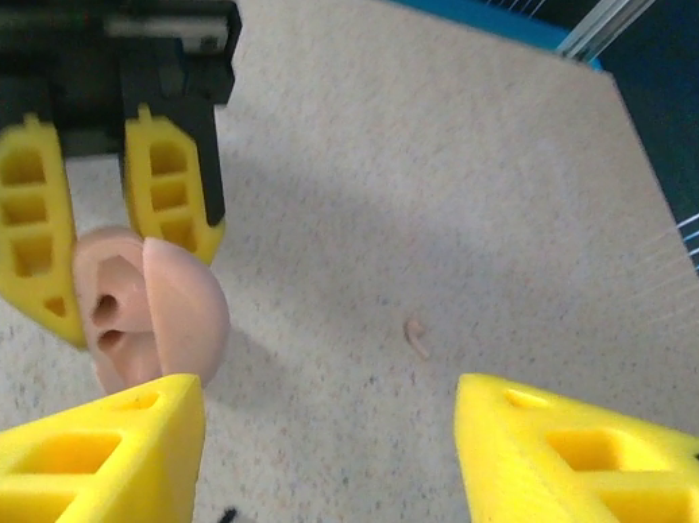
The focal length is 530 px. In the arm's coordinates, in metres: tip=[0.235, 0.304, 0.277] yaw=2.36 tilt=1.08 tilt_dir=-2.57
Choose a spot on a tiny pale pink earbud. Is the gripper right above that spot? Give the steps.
Tiny pale pink earbud: pixel (417, 339)
Spot straight below the gripper: (154, 504)
Offset right in the image ≈ 0.181 m
Offset up in the image ≈ 0.120 m
Image right, in the arm's axes = (cos(yaw), sin(yaw)) = (cos(2.36), sin(2.36)) = (-0.710, 0.704)
Image up, in the arm's axes = (-sin(yaw), cos(yaw)) = (-0.704, -0.710)
Move = offset right * image right + offset up * image up = 0.181 * (-0.710, 0.704) + 0.120 * (-0.704, -0.710) = (-0.213, 0.042) m
Goal = tip + move = (0.235, 0.304) + (-0.213, 0.042) = (0.022, 0.346) m
Distance to move = sqrt((-0.213)^2 + 0.042^2) = 0.217 m
Lined up (within 0.02 m)? 0.217 >= 0.02, so no
